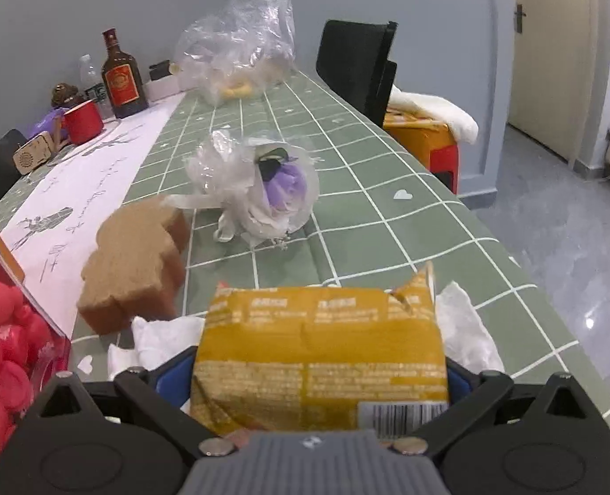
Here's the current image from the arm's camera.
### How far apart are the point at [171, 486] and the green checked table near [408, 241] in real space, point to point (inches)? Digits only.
7.9

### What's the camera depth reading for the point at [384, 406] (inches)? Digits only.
3.3

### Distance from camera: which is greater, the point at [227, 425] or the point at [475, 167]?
point at [475, 167]

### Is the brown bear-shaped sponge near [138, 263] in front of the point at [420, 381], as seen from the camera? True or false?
False

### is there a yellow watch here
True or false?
False

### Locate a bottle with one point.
[121, 77]

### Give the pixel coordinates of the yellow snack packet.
[320, 351]

